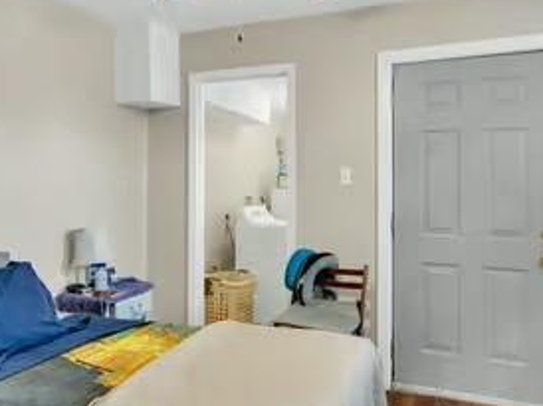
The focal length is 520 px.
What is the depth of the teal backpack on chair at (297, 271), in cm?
320.5
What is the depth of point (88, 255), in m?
3.176
